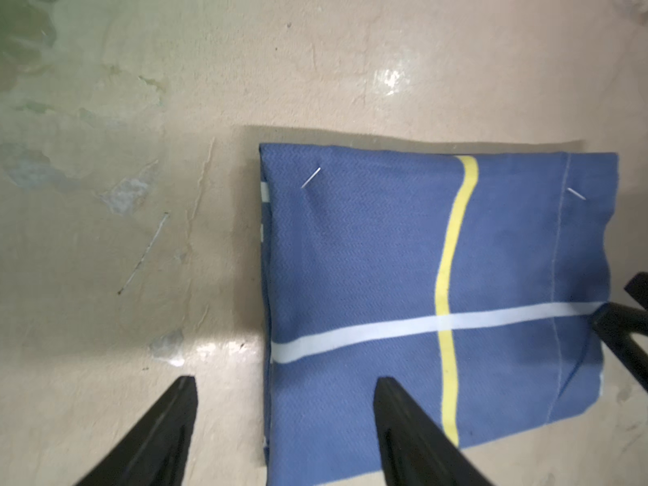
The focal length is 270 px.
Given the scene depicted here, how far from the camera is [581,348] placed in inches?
7.45

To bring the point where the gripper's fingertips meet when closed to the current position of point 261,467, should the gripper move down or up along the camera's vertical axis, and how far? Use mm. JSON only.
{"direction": "down", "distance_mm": 64}

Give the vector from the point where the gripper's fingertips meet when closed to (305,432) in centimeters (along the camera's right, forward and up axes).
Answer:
(0.2, 3.8, -3.8)

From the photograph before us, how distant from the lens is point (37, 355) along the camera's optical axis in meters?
0.103

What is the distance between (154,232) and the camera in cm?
11.3

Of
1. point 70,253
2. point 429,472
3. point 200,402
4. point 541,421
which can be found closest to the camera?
point 429,472

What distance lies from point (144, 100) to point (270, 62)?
0.187ft

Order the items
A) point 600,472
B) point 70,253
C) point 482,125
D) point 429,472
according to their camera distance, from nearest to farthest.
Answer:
point 429,472, point 70,253, point 482,125, point 600,472

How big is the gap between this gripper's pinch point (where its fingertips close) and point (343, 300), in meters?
0.051

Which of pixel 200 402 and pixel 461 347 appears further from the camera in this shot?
pixel 461 347

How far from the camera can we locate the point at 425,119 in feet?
0.489

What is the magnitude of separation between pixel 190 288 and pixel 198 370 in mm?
38

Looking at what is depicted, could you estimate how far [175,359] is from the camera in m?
0.123

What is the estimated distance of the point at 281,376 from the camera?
0.126 m

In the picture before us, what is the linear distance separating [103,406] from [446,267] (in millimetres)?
179

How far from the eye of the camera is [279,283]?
120 mm

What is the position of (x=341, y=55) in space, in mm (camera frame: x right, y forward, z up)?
(7, 131, 85)

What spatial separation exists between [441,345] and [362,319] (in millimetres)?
50

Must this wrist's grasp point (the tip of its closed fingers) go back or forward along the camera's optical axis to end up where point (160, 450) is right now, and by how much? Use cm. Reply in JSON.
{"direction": "back", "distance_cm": 3.4}

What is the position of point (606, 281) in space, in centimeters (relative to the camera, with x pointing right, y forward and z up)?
(17.5, 19.4, -2.2)

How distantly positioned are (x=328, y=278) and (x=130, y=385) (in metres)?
0.103

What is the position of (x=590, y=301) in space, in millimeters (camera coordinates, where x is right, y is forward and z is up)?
(163, 192, -33)

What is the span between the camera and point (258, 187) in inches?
4.94

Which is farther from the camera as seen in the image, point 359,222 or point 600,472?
point 600,472

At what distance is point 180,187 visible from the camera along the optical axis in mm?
114

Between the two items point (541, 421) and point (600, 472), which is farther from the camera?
point (600, 472)

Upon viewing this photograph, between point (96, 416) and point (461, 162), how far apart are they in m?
0.210
